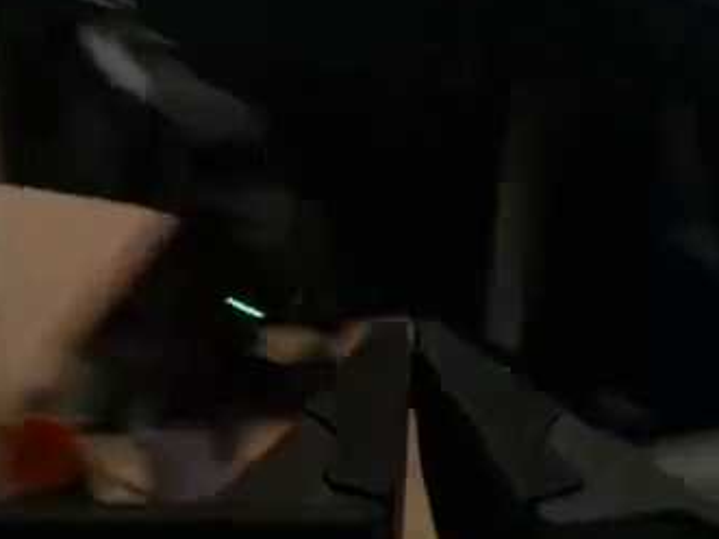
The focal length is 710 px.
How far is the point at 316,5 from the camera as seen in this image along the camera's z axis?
821 mm

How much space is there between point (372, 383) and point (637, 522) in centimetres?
4.0

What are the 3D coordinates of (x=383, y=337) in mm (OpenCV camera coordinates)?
(3, 9, 98)

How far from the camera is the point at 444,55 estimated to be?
2.744 ft

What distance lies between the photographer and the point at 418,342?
0.10 metres

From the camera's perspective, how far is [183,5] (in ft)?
2.70

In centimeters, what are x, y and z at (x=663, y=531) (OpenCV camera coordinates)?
(1.8, 1.5, 4.2)

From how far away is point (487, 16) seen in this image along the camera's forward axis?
823 mm

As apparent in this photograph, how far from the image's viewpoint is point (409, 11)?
82.2cm

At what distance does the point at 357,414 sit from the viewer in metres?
0.07

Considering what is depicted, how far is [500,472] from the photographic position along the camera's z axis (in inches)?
2.64

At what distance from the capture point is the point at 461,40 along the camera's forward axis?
83.2 centimetres

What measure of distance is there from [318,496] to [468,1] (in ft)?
2.76

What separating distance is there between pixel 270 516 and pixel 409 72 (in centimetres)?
84.7

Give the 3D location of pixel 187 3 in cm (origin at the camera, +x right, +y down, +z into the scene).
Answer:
(-20.6, -31.9, 82.1)
